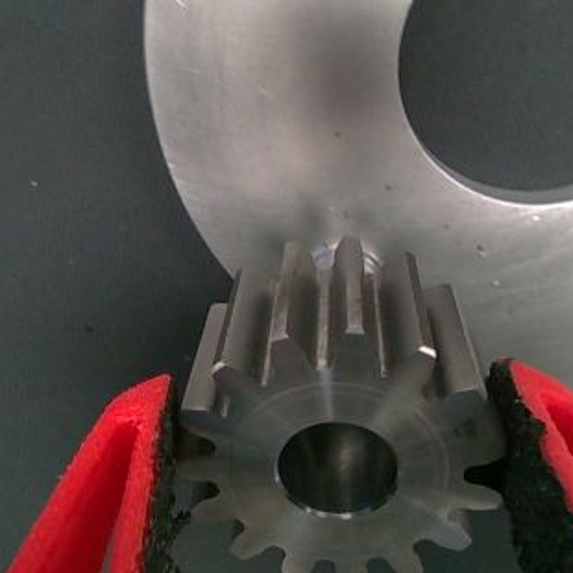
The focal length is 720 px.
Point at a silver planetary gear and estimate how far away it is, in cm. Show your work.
Pixel: (335, 405)
Endpoints: (182, 406), (496, 416)
Apparent size = √((496 − 182)² + (416 − 406)²) = 314 px
Actual size ≈ 3.8 cm
Distance from the camera = focal length × actual size / apparent size = 720 × 3.8 / 314 = 8.7 cm
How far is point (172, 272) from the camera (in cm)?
14.4
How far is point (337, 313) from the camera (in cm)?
9.0
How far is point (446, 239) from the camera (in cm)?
13.0
